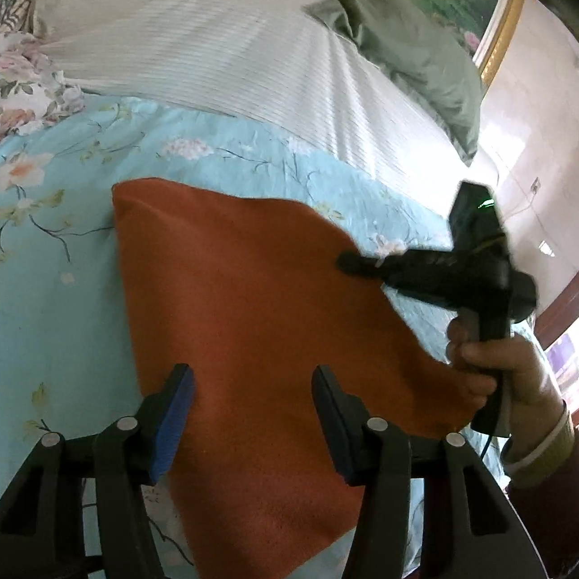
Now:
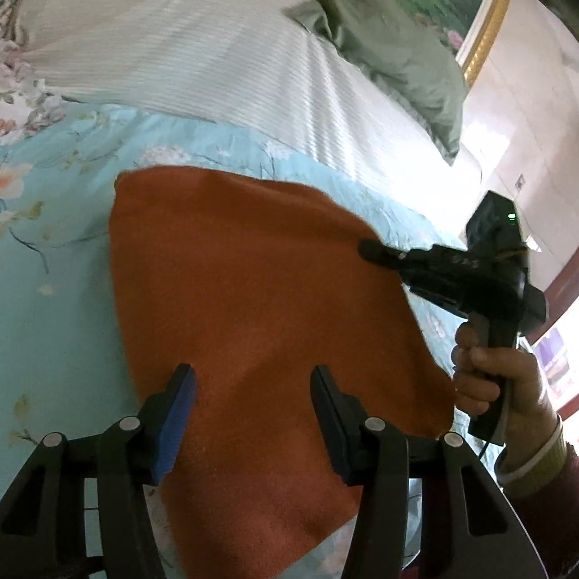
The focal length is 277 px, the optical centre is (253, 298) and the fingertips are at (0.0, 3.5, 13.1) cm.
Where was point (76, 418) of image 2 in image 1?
[97, 409]
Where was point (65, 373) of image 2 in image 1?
[86, 363]
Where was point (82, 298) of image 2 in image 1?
[105, 287]
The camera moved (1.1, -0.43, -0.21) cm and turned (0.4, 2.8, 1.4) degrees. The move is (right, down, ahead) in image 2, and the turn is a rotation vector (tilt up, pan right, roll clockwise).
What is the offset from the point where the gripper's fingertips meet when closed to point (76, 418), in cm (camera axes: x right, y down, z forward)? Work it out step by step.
Match in image 1: (97, 409)
Lens distortion: too large to triangulate
Depth ~ 13.2 cm
Right of the camera ~ -10.8 cm
Down from the camera ~ 7.3 cm
Offset = (right, down, depth) - fingertips = (-10.8, 7.3, 13.2) - (0.0, 3.5, 13.1) = (-10.8, 3.8, 0.1) cm
If I closed now, would that point be between the fingertips? no
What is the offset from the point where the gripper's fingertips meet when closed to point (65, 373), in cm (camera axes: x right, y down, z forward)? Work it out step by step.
Match in image 1: (86, 363)
Lens distortion: too large to triangulate
Depth ~ 14.6 cm
Right of the camera ~ -12.3 cm
Down from the camera ~ 4.9 cm
Offset = (right, down, depth) - fingertips = (-12.3, 4.9, 14.6) - (0.0, 3.5, 13.1) = (-12.3, 1.4, 1.5) cm
If I closed now, would that point be between the fingertips? no
